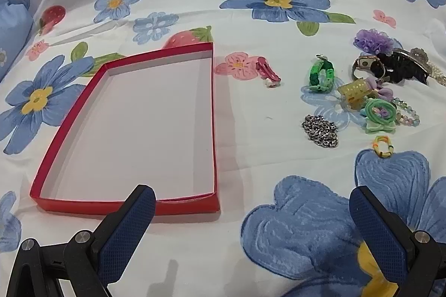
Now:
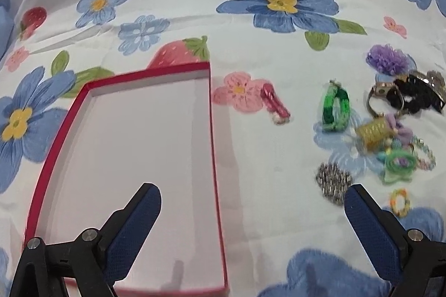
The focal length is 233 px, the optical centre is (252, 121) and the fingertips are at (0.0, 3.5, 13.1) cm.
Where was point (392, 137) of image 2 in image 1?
[374, 96]
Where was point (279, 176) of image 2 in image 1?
[270, 123]
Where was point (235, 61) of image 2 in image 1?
[235, 44]
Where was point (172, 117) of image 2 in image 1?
[180, 85]
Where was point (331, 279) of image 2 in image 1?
[316, 203]
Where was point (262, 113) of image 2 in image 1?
[257, 80]
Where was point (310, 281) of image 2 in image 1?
[296, 204]
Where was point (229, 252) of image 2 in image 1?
[222, 179]
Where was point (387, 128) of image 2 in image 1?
[367, 87]
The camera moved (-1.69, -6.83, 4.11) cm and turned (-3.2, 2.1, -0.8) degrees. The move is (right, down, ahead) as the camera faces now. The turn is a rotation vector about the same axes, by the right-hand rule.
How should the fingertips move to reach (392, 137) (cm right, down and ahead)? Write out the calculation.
Same point in image 1: (374, 96)
Lens distortion: too large to triangulate
Depth ≈ 25.1 cm
Right of the camera ≈ 17.4 cm
Down from the camera ≈ 1.9 cm
From the fingertips = (right, down, depth) − fingertips = (17.4, 1.9, 25.1) − (0.0, 3.5, 13.1) = (17.4, -1.6, 12.0) cm
Between the fingers? no
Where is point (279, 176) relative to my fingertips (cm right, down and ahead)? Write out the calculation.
Same point in image 1: (270, 123)
Lens distortion: small
With the camera's turn undone = (270, 123) rotated by (3.2, -2.1, 0.8) degrees = (262, 110)
Parallax in y = 110 − 176 = -66 px
Pixels from centre = 110 − 121 = -11 px
Depth = (focal length × move down − pixels from centre × move ahead) / parallax = (233 × (-6.83) − (-11) × 4.11) / (-66) = (-1591.39 − (-45.21)) / (-66) = -1546.18 / (-66) = 23.4 cm
Right of the camera ≈ 2.8 cm
Down from the camera ≈ 5.7 cm
From the fingertips = (right, down, depth) − fingertips = (2.8, 5.7, 23.4) − (0.0, 3.5, 13.1) = (2.8, 2.2, 10.3) cm
Between the fingers? no
